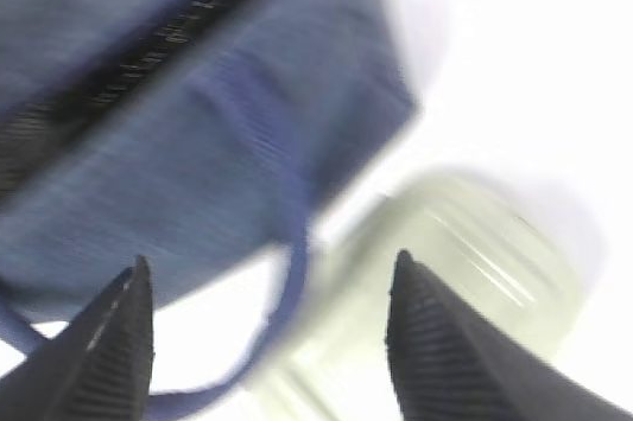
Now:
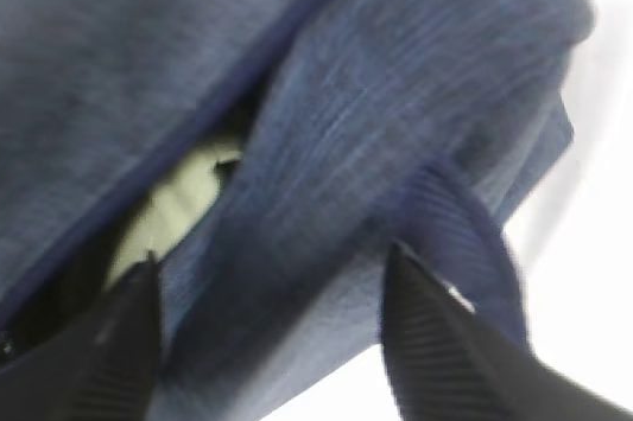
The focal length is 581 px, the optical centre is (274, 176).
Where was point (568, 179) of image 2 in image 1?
[622, 346]
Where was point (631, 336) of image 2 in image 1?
out of view
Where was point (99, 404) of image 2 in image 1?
on the gripper
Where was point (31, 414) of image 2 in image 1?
on the gripper
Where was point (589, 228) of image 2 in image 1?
out of view
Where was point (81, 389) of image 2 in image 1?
on the gripper
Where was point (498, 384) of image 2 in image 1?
on the gripper
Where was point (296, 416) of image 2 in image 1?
out of view
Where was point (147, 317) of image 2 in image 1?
on the gripper
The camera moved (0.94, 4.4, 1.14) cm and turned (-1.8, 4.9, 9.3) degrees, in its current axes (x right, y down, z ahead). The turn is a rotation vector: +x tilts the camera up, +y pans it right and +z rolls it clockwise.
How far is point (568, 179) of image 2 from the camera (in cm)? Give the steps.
In image 1: (622, 346)
Lens distortion: small
Corrected for the turn = (622, 346) rotated by (1.8, -4.9, -9.3) degrees = (575, 268)
Disparity in y = 268 - 179 = 89 px
Pixels from centre = 268 - 176 = 92 px
Depth = (focal length × move down - pixels from centre × move ahead) / disparity = (581 × 4.4 - 92 × 1.14) / 89 = (2556.4 - 104.88) / 89 = 2451.52 / 89 = 27.5 cm
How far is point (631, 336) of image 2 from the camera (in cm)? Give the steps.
In image 1: out of view, so can't triangulate
Depth by eye ≈ 26.7 cm
